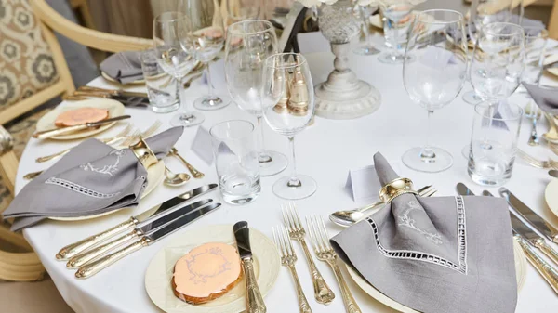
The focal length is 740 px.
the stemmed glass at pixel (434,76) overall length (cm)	19.8
